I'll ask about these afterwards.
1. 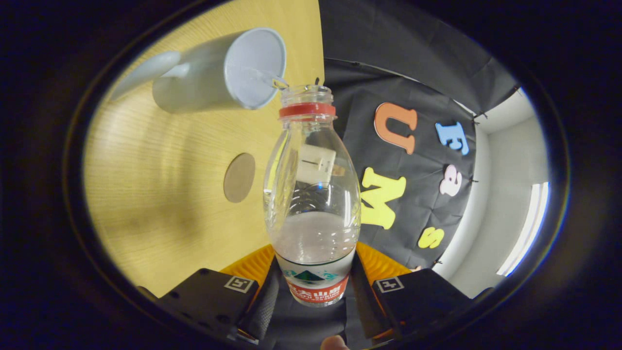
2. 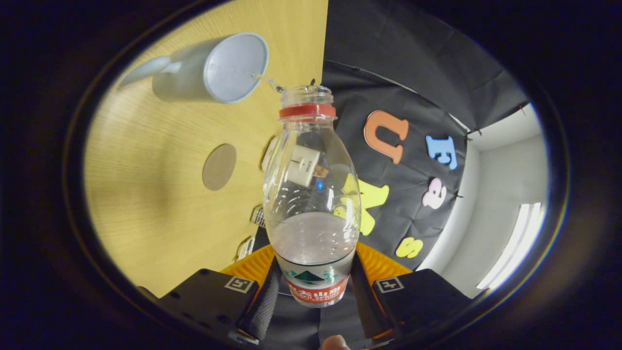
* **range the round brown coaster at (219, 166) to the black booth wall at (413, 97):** 1305 millimeters
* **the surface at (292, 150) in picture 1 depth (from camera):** 86 millimeters
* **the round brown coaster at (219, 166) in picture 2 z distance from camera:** 267 millimeters
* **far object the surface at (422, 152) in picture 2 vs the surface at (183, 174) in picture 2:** the surface at (422, 152) in picture 2
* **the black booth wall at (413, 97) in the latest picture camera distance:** 876 millimeters
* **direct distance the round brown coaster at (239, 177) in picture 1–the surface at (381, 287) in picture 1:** 289 millimeters
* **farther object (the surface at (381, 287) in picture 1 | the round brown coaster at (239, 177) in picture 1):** the round brown coaster at (239, 177) in picture 1
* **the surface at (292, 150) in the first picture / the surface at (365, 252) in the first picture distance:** 103 millimeters
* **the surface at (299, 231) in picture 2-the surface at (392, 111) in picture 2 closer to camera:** the surface at (299, 231) in picture 2
